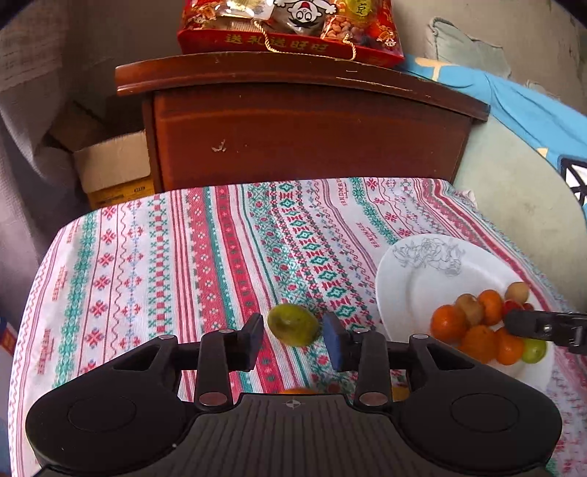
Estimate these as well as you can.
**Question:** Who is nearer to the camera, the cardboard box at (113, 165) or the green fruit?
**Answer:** The green fruit

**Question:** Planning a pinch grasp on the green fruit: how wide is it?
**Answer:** 0.036m

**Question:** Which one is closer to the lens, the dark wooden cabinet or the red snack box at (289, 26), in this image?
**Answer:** The dark wooden cabinet

